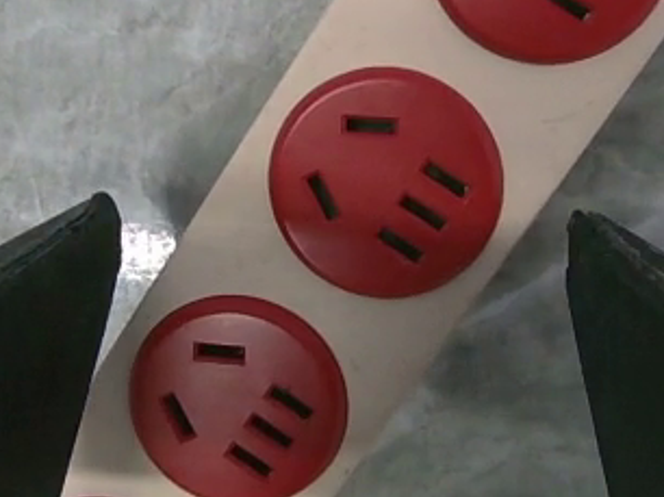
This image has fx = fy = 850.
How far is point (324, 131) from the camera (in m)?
0.131
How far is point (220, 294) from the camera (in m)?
0.139
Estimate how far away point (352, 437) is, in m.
0.141
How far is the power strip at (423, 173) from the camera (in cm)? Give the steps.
Actual span ≈ 4.4 cm
Edges: (281, 78), (518, 236)
Span in the image = √((518 - 281)² + (236 - 78)²) = 285 px
Distance from the camera = focal length · actual span / span in the image = 850 · 4.4 / 285 = 13.1 cm
